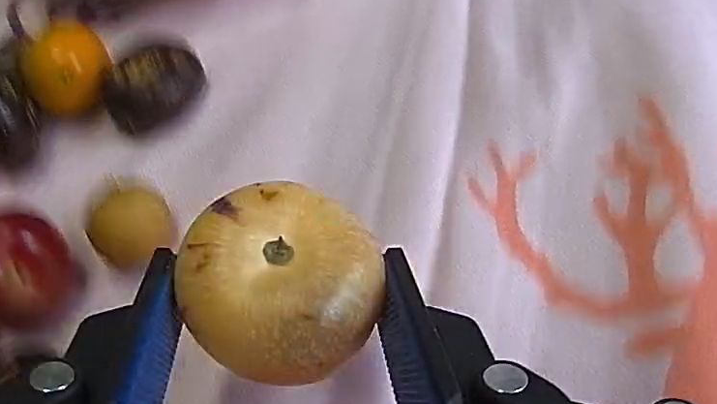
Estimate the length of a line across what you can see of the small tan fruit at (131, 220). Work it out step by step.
True span ≈ 2.7 cm
Endpoints: (94, 250), (163, 195)
Span in pixels = √((163 - 94)² + (250 - 195)²) = 88 px
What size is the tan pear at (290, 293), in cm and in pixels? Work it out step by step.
True span ≈ 3.9 cm
Endpoints: (206, 209), (353, 356)
Span in pixels = √((353 - 206)² + (356 - 209)²) = 208 px
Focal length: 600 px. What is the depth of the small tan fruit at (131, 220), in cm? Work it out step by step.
Depth = focal length × true span / span in pixels = 600 × 2.7 / 88 = 18.4 cm
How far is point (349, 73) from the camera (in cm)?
21.2
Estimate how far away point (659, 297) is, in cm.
12.6
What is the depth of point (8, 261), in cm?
16.2
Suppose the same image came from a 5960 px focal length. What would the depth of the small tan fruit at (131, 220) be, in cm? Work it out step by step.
Depth = focal length × true span / span in pixels = 5960 × 2.7 / 88 = 182.9 cm
